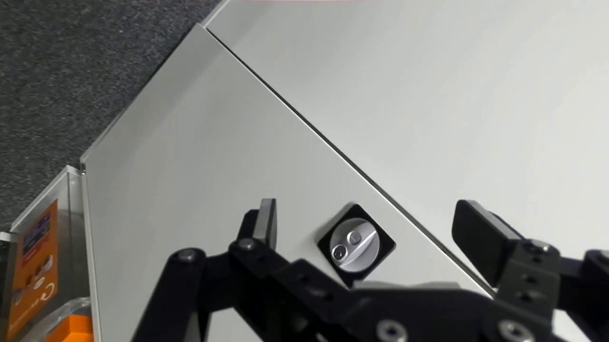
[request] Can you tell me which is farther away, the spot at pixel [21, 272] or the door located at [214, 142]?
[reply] The spot at pixel [21, 272].
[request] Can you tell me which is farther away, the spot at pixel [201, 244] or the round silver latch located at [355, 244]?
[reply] The spot at pixel [201, 244].
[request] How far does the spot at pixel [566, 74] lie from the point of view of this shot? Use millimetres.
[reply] 417 millimetres.
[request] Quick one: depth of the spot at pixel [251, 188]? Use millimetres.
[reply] 608 millimetres.
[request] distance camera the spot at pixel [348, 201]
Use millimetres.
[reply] 481 millimetres.
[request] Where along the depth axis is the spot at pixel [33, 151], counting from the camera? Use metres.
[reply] 1.106 metres.
